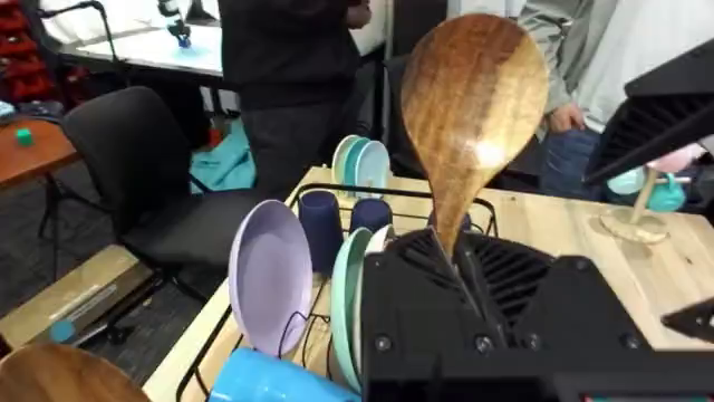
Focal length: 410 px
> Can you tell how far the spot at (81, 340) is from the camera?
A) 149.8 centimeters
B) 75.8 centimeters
A)
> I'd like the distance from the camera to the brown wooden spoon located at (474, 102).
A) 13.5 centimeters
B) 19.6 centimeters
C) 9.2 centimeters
B)
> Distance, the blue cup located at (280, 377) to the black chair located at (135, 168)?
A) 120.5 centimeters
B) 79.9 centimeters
A)
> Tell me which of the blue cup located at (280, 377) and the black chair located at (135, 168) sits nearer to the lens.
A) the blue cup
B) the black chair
A)
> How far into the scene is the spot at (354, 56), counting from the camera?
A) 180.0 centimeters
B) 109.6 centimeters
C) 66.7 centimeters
B)
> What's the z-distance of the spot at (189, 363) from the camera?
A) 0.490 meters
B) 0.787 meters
A)
